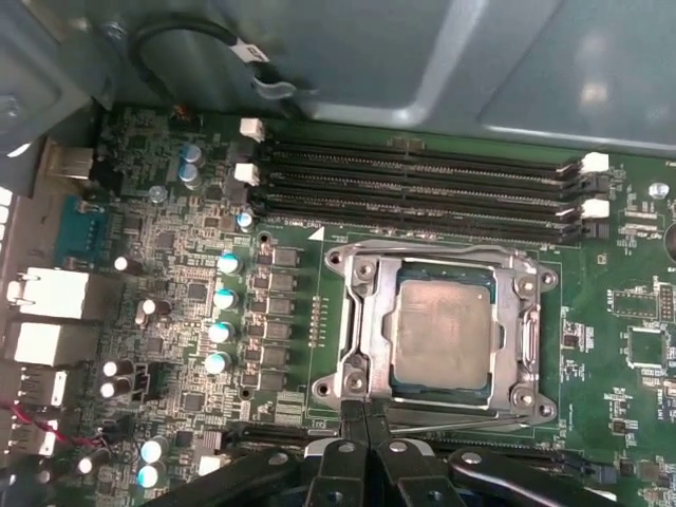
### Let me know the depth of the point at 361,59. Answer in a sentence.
In this image, the depth of the point at 361,59 is roughly 15.5 cm.

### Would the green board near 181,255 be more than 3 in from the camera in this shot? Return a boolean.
true

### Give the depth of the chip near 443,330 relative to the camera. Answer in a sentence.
The chip near 443,330 sits 17.3 cm from the camera.

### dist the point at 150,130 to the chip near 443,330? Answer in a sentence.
As the crow flies, the point at 150,130 to the chip near 443,330 is 15.7 cm.

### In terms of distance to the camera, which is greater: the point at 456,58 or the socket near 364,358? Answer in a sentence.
For the point at 456,58 versus the socket near 364,358, the deeper object is the socket near 364,358.

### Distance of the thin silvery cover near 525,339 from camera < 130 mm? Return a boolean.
false

